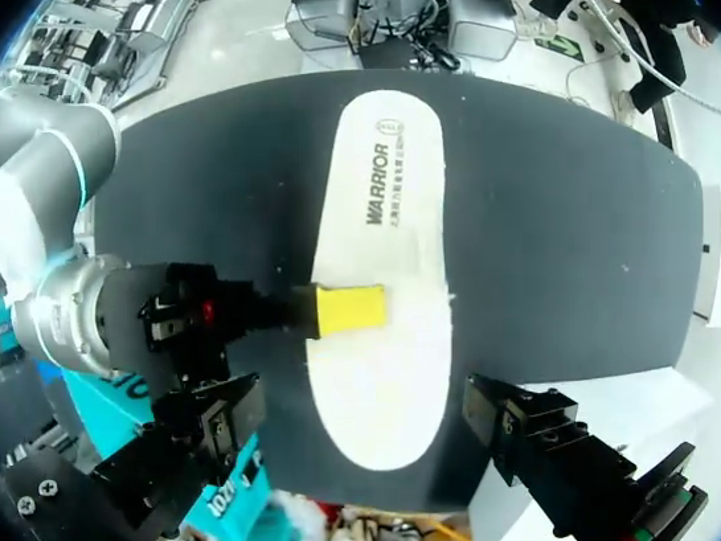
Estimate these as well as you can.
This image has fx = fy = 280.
Question: From where this photo was taken, how far away is the surface at (151, 105) (mm)? Answer in JSON.
Answer: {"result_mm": 1092}

Question: closer to camera: the surface at (250, 409) or the surface at (425, 114)? Answer in JSON.
Answer: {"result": "surface at (250, 409)"}

Question: From this vantage point, how far off is the surface at (443, 303) (mm)? Answer in JSON.
Answer: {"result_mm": 151}

